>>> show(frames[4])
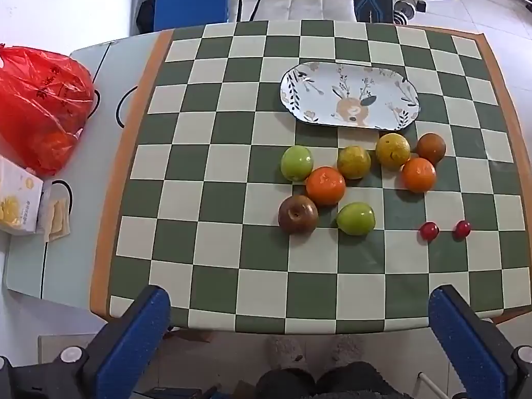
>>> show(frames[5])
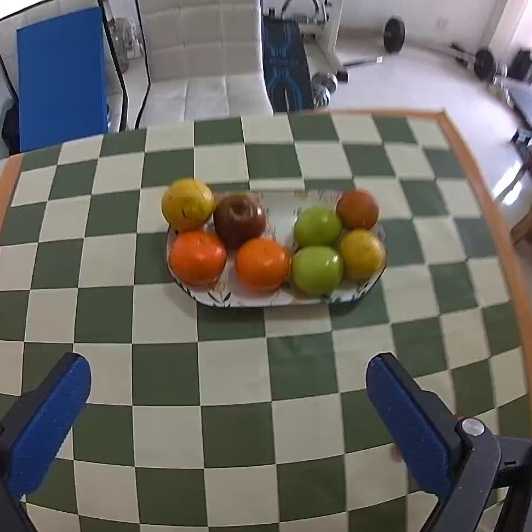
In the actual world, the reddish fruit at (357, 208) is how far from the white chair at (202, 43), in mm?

About 886 mm.

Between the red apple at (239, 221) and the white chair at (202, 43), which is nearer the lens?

The red apple.

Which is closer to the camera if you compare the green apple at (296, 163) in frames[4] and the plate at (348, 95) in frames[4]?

That's the green apple.

